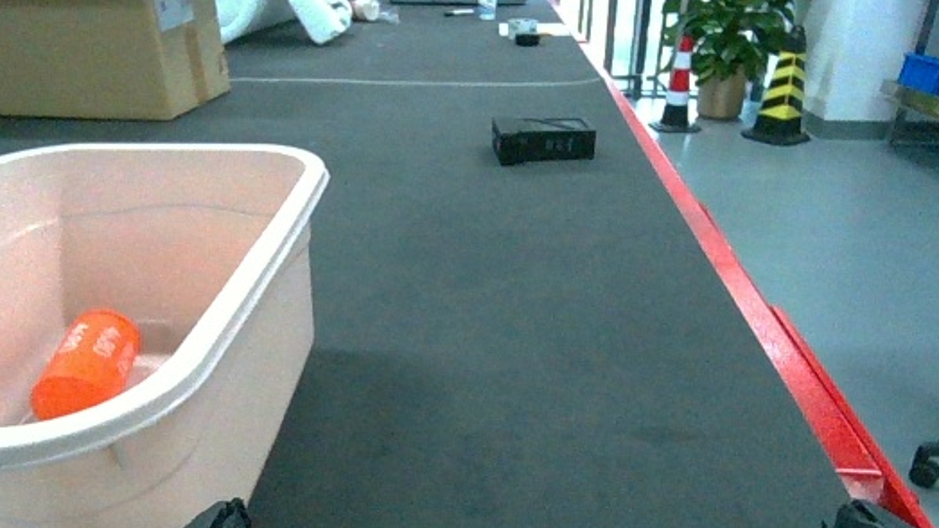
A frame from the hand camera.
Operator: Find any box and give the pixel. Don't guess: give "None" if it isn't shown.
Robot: (268, 255)
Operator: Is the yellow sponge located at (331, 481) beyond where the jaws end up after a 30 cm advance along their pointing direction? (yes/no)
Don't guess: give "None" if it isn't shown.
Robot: None
